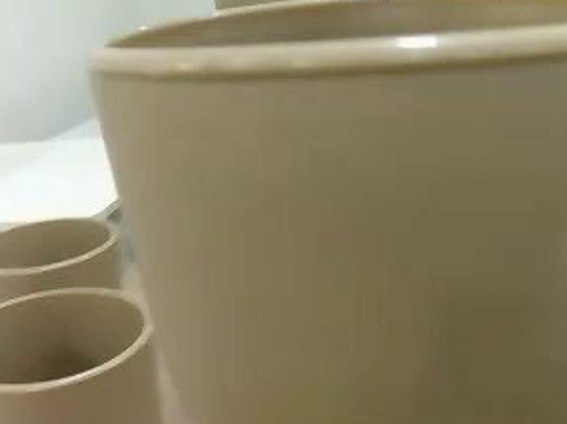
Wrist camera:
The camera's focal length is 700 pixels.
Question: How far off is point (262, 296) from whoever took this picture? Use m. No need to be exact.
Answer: That's 0.07 metres.

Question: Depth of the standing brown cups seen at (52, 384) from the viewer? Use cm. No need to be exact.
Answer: Close to 23 centimetres.

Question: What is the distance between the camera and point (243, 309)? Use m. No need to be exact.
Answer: 0.07 metres or so.

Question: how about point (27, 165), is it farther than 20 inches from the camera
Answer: Yes.

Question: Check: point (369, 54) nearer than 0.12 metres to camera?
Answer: Yes.

